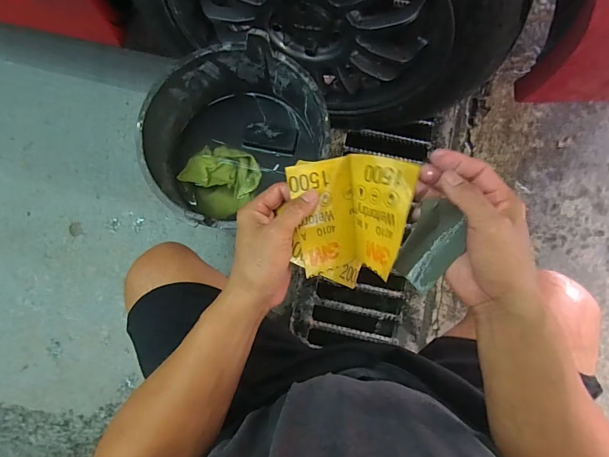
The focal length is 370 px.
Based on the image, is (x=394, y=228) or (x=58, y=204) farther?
(x=58, y=204)

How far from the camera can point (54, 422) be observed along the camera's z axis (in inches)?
30.37

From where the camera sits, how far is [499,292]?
1.044 ft

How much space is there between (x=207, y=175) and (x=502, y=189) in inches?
20.37

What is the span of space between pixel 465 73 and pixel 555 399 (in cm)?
45.9

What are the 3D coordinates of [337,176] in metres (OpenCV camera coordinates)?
(0.033, -0.054, 0.384)

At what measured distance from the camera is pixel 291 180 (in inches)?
14.73

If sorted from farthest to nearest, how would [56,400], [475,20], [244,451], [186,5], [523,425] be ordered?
[56,400] → [186,5] → [475,20] → [523,425] → [244,451]

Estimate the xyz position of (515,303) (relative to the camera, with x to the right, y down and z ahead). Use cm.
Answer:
(17.4, 6.2, 31.2)

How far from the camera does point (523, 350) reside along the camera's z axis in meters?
0.317

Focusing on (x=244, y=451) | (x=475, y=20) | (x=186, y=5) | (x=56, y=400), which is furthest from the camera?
(x=56, y=400)

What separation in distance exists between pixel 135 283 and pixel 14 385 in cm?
54.8

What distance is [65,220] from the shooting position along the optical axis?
32.90 inches

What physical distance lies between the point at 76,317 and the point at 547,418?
34.06 inches

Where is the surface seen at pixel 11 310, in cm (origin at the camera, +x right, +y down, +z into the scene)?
(-66.7, 18.6, 79.9)

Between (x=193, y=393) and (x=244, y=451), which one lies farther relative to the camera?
(x=193, y=393)

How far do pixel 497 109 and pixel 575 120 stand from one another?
168 millimetres

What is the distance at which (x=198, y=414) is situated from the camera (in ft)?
1.077

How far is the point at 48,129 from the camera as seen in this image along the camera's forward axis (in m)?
0.874

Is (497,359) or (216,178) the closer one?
(497,359)

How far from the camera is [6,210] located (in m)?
0.840

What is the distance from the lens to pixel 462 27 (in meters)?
0.487

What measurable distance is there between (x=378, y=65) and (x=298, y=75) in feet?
0.476
